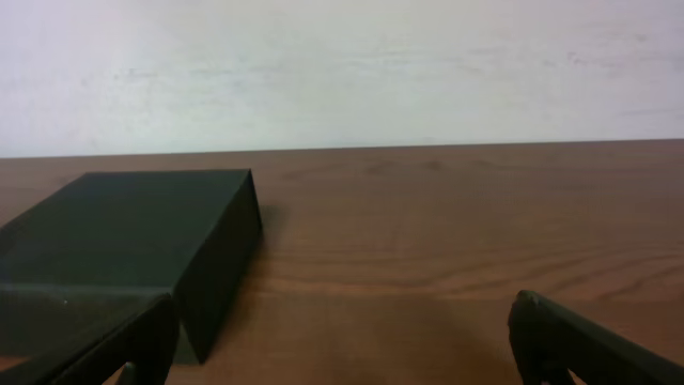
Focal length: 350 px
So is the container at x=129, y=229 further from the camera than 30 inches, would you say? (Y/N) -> N
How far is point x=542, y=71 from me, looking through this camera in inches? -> 21.2
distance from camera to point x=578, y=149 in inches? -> 22.2
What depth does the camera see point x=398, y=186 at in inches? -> 19.3
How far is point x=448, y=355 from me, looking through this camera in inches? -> 10.4
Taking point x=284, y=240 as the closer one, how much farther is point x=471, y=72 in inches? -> 5.8
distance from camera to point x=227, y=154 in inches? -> 24.8
